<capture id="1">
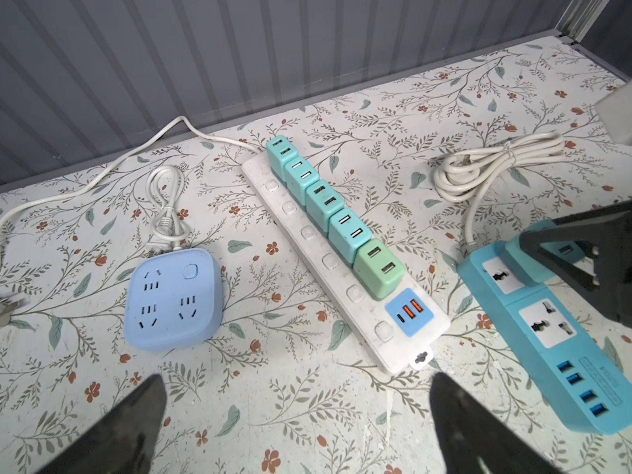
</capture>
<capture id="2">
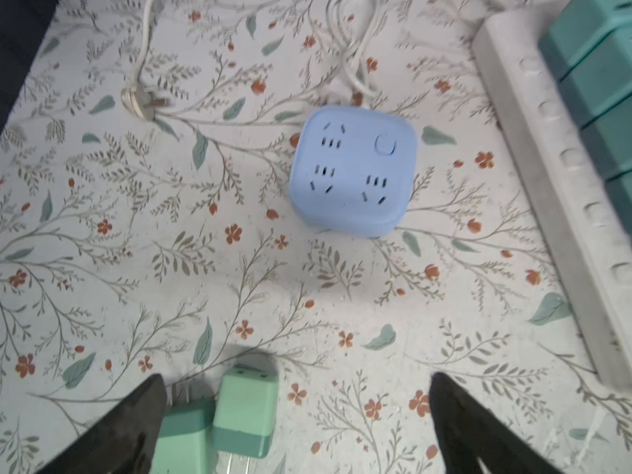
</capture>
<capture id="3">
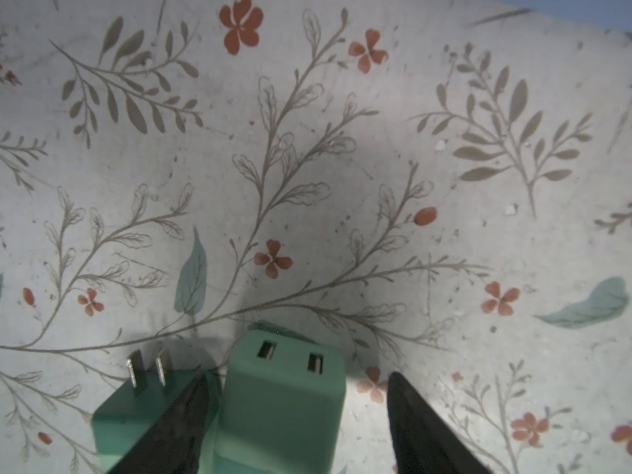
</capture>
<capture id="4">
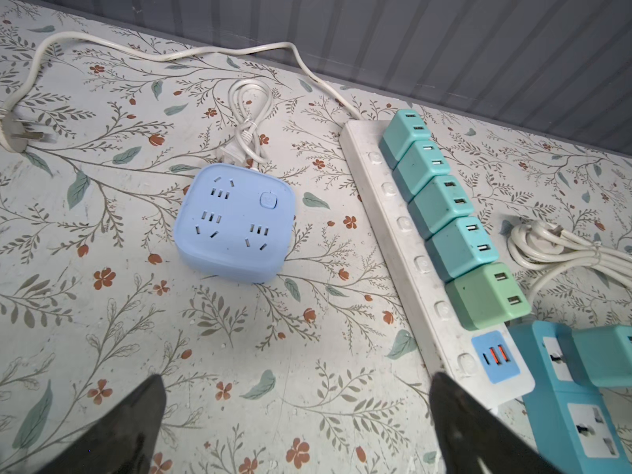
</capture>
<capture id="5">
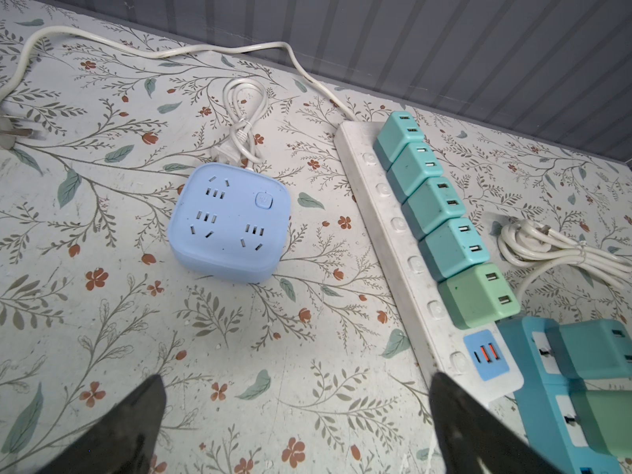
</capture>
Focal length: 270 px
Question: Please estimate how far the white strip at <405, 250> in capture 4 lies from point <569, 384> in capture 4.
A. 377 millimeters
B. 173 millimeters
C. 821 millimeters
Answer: B

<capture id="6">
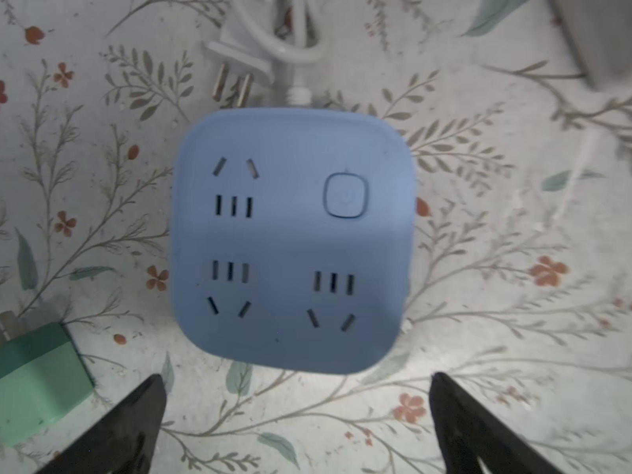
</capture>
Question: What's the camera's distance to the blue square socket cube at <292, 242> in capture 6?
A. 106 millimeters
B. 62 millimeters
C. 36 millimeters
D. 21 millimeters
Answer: A

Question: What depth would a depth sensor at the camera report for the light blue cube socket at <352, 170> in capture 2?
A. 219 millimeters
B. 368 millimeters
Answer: A

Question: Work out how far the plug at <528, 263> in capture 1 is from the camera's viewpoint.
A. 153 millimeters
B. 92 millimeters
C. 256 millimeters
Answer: C

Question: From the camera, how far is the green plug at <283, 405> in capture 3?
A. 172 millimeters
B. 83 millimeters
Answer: B

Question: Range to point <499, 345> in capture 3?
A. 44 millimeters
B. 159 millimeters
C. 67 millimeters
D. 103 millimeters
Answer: D

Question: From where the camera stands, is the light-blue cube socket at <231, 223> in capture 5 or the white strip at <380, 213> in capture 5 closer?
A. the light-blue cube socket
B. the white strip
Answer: A

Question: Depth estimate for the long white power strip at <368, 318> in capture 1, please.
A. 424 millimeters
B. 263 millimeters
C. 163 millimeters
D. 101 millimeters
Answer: B

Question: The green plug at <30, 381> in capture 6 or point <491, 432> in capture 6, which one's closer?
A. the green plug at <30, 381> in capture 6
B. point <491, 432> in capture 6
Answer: B

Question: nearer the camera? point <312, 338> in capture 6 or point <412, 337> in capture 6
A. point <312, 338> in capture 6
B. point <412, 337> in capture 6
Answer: A

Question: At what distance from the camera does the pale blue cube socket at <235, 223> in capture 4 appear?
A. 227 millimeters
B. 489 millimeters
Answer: A

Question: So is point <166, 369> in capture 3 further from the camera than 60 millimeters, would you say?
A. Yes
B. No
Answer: A

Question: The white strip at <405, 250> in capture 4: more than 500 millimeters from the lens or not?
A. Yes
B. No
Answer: B

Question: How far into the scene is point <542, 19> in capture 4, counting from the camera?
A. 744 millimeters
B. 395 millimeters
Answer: B

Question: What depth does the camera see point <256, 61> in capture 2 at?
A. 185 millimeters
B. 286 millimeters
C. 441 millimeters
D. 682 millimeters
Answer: B

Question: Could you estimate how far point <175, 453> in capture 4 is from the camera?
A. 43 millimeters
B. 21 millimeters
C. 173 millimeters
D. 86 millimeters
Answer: C

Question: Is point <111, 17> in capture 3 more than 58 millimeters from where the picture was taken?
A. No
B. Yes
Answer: B

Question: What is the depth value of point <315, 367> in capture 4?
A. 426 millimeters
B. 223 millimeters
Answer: B

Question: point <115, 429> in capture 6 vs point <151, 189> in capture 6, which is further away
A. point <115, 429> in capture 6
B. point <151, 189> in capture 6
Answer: B

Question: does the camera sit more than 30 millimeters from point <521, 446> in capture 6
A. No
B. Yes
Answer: B

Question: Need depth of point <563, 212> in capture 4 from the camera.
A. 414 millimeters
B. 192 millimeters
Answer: A

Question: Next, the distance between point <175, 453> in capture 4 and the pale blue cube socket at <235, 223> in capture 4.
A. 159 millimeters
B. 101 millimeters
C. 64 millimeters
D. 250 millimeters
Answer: A

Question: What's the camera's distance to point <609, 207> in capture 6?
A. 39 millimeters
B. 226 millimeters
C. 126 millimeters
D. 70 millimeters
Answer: C

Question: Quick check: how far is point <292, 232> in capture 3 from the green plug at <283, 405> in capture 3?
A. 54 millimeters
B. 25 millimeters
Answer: A

